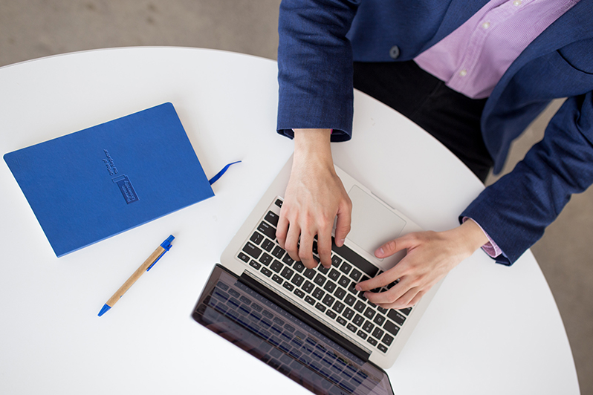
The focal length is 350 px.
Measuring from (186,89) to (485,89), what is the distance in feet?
2.43

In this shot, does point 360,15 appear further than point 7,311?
Yes

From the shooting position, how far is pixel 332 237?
67 centimetres

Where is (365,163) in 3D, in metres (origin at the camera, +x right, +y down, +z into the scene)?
(0.14, -0.07, 0.72)

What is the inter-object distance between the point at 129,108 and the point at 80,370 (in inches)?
19.1

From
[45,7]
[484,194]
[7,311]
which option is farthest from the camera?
[45,7]

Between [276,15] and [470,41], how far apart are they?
881 millimetres

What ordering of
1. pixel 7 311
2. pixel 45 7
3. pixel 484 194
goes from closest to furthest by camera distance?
pixel 7 311 < pixel 484 194 < pixel 45 7

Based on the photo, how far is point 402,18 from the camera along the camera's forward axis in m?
0.77

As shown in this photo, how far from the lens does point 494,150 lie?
929mm

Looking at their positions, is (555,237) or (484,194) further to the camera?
(555,237)

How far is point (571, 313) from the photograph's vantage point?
1.45 m

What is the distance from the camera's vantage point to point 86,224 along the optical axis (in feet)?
2.01

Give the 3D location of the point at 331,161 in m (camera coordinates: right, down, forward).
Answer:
(0.07, -0.07, 0.68)

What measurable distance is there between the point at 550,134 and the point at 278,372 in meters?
0.76

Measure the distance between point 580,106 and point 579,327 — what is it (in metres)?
1.17

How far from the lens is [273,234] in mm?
650

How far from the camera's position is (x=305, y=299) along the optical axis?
2.10ft

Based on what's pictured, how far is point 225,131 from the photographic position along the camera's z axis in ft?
2.26

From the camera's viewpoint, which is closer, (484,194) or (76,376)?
(76,376)

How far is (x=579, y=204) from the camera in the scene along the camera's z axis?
1.48m

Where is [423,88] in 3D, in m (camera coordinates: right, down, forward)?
(0.33, -0.29, 0.91)

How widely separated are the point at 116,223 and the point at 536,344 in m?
0.87
